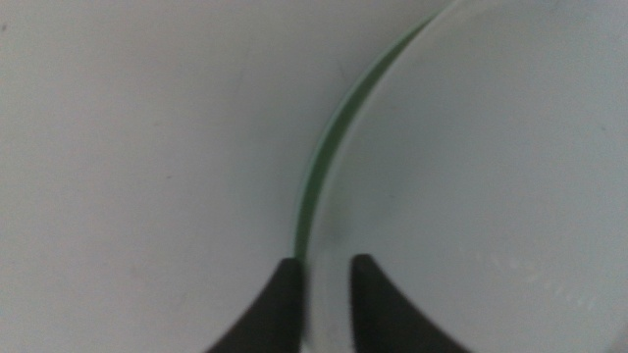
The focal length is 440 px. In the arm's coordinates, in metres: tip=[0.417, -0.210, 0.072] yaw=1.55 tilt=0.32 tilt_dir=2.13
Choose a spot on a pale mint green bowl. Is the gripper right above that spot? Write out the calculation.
Pale mint green bowl: pixel (319, 168)
Going straight down, the gripper lands at: (291, 239)
Gap right in the picture: about 0.011 m
Gap up in the picture: about 0.025 m
Picture right, in the arm's axes = (cos(yaw), sin(yaw)) = (cos(1.55), sin(1.55)) = (0.021, 1.000)
Picture up, in the arm's axes = (-sin(yaw), cos(yaw)) = (-1.000, 0.021)
Move = gap right * picture right + gap up * picture up = 0.011 * (0.021, 1.000) + 0.025 * (-1.000, 0.021) = (-0.025, 0.012) m
New position = tip + move = (0.417, -0.210) + (-0.025, 0.012) = (0.392, -0.198) m
Length of the move = sqrt((-0.025)^2 + 0.012^2) = 0.028 m
Lined up (within 0.02 m)? 0.028 >= 0.02, so no
